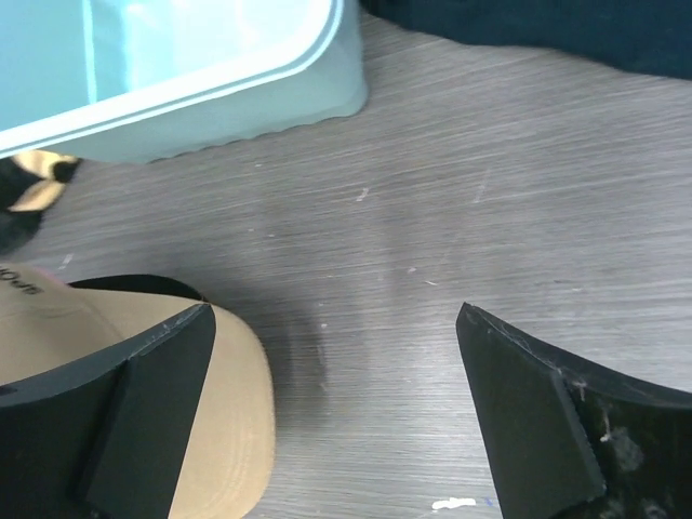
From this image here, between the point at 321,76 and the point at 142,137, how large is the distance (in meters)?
0.152

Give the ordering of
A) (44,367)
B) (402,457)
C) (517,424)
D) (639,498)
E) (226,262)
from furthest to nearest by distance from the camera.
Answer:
1. (226,262)
2. (402,457)
3. (44,367)
4. (517,424)
5. (639,498)

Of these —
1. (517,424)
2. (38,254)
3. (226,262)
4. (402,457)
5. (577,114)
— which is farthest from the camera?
(38,254)

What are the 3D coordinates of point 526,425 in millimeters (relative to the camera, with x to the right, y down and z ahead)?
(42, 36, 95)

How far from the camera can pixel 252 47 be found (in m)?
0.376

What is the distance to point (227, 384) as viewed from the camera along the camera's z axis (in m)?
0.277

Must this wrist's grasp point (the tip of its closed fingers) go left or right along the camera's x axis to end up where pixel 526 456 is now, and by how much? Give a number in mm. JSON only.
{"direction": "right", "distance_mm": 44}

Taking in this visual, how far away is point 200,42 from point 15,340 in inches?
12.12

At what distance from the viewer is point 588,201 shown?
0.286 meters

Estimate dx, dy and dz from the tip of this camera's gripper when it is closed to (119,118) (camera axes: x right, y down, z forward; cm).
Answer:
(-12.8, -10.4, 9.9)

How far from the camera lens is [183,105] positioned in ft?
0.797

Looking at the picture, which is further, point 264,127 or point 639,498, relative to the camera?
point 264,127

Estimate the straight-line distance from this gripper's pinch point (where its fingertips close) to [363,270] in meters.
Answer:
0.193

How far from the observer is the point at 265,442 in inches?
10.77

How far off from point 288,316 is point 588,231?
0.237 meters

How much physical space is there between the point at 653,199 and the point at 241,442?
31.0 centimetres

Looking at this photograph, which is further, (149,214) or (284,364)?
(149,214)

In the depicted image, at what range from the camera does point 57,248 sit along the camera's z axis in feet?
1.512

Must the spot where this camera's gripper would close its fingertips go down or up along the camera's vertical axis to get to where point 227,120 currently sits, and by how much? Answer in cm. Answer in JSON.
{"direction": "up", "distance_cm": 12.1}

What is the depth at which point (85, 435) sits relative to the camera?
7.5 centimetres

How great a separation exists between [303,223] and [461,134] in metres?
0.143

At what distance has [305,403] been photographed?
0.358m

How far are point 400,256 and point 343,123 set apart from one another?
119 mm

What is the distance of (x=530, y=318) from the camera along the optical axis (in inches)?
11.75

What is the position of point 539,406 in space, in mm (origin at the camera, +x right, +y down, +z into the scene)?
(42, 30, 89)

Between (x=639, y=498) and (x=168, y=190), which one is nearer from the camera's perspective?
(x=639, y=498)

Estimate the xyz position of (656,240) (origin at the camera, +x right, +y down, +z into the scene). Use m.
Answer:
(0.206, -0.015, 0.273)
